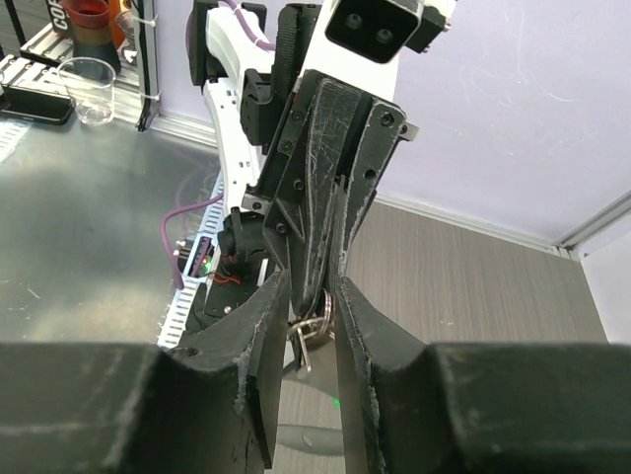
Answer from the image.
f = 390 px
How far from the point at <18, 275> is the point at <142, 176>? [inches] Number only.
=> 9.7
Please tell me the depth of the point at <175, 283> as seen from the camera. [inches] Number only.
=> 23.4
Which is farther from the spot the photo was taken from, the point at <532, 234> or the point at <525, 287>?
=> point at <532, 234>
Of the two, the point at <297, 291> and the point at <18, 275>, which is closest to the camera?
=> point at <297, 291>
